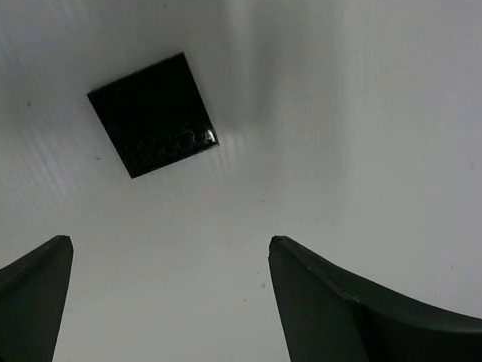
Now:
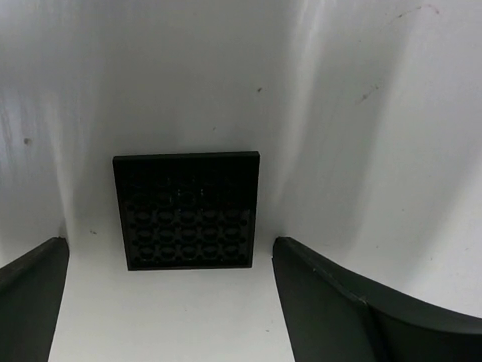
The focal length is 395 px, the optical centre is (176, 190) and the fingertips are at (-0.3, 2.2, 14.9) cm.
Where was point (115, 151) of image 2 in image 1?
[87, 90]
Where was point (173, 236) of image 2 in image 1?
[154, 142]
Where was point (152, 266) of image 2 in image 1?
[147, 169]
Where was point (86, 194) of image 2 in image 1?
[81, 130]
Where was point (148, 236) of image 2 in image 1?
[136, 148]
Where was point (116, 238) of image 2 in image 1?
[113, 157]
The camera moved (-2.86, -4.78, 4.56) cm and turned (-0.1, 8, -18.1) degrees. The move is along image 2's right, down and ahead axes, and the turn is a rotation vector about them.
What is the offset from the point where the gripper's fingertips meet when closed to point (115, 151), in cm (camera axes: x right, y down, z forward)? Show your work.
In image 1: (87, 90)
Lens distortion: small
Corrected for the turn = (87, 90) rotated by (0.1, -8, 18.1) degrees = (65, 53)
Disparity in y = 53 - 151 = -98 px
Pixels from centre = 53 - 190 = -137 px
Depth = (focal length * move down - pixels from centre * move ahead) / disparity = (395 * (-4.78) - (-137) * 4.56) / (-98) = (-1888.1 - (-624.72)) / (-98) = -1263.38 / (-98) = 12.9 cm
Right of the camera = (x - centre x) * depth / focal length = (115 - 176) * 12.9 / 395 = -2.0 cm
Down from the camera = (y - centre y) * depth / focal length = (151 - 190) * 12.9 / 395 = -1.3 cm
From the fingertips = (right, down, depth) - fingertips = (-2.0, -1.3, 12.9) - (-0.3, 2.2, 14.9) = (-1.7, -3.5, -2.0) cm
Between the fingers? no
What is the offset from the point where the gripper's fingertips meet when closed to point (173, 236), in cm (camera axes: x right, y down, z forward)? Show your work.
In image 1: (154, 142)
Lens distortion: small
Corrected for the turn = (154, 142) rotated by (0.1, -8, 18.1) degrees = (115, 127)
Disparity in y = 127 - 236 = -109 px
Pixels from centre = 127 - 190 = -63 px
Depth = (focal length * move down - pixels from centre * move ahead) / disparity = (395 * (-4.78) - (-63) * 4.56) / (-109) = (-1888.1 - (-287.28)) / (-109) = -1600.82 / (-109) = 14.7 cm
Right of the camera = (x - centre x) * depth / focal length = (173 - 176) * 14.7 / 395 = -0.1 cm
Down from the camera = (y - centre y) * depth / focal length = (236 - 190) * 14.7 / 395 = 1.7 cm
From the fingertips = (right, down, depth) - fingertips = (-0.1, 1.7, 14.7) - (-0.3, 2.2, 14.9) = (0.2, -0.5, -0.2) cm
Between the fingers? yes
